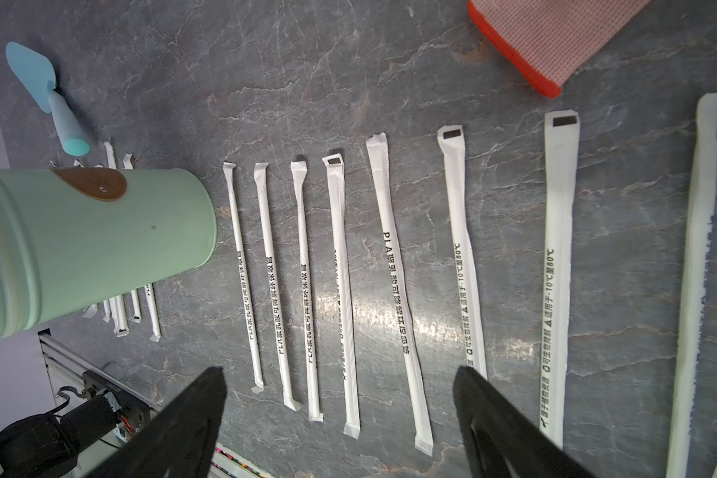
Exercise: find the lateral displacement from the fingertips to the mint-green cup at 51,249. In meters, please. 0.185 m left
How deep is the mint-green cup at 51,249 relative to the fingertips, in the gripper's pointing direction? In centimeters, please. 8.6 cm
